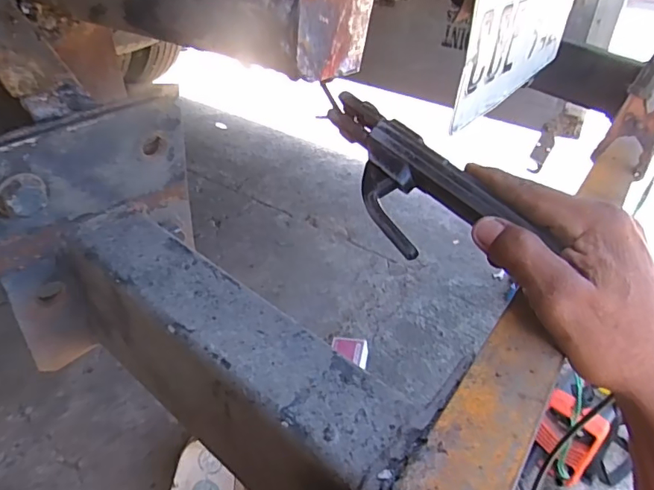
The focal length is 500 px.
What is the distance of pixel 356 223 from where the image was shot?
63.04 inches

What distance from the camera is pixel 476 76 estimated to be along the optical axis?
41.0 cm

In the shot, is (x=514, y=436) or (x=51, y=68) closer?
(x=514, y=436)

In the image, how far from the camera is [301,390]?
23.1 centimetres

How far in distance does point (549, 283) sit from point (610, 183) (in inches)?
8.58

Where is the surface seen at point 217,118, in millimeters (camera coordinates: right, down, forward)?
(-493, -578, 2206)

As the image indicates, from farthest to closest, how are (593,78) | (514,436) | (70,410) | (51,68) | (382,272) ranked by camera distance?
(382,272)
(70,410)
(593,78)
(51,68)
(514,436)

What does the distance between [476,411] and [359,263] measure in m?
1.221

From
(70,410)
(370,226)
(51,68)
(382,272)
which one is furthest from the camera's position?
(370,226)

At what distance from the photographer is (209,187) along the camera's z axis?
5.639ft

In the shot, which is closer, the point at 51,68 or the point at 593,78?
the point at 51,68

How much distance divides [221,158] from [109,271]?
1656 mm

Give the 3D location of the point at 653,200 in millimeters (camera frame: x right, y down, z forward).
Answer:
(959, -132, 1431)

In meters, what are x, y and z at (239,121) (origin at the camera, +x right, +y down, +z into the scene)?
(-0.395, -0.564, 2.205)

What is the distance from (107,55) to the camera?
0.356 meters

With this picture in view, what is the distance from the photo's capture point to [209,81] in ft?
7.663

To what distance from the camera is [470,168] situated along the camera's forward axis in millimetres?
310

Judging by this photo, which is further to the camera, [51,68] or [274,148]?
[274,148]

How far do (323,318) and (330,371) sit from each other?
3.360 ft

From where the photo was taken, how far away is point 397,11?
158.2 cm

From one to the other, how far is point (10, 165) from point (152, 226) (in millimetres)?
87

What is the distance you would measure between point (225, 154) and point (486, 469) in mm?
1827

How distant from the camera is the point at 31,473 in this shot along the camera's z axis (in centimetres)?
89.7
